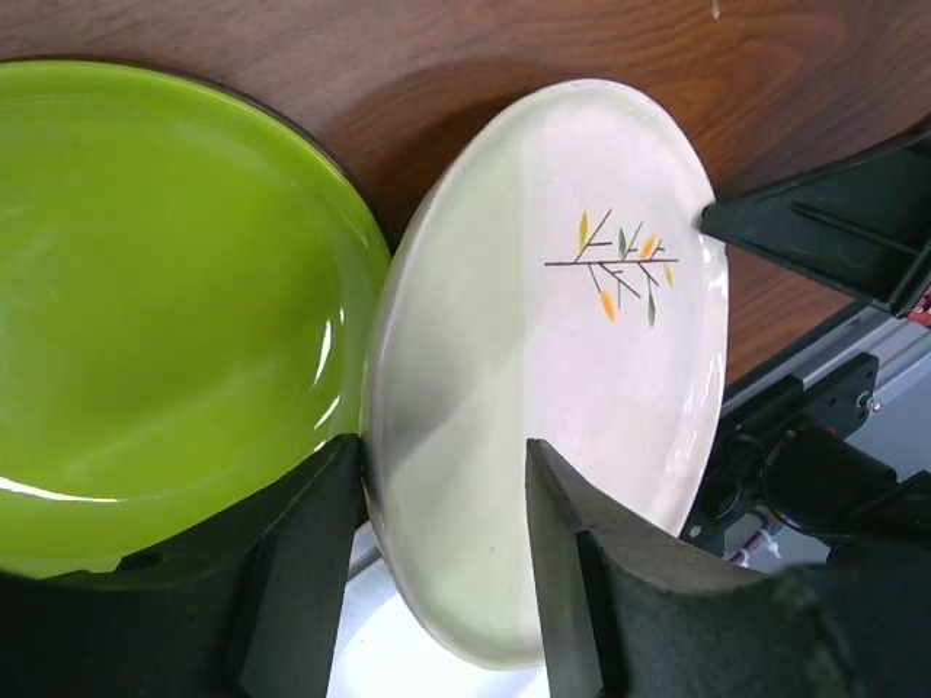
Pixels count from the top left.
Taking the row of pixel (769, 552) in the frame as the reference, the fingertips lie above it.
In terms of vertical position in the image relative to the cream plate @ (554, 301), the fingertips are further down.
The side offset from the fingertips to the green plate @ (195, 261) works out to 7.1cm to the left.
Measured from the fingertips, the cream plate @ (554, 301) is 6.6cm away.
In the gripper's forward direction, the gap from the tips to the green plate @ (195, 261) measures 4.6cm.
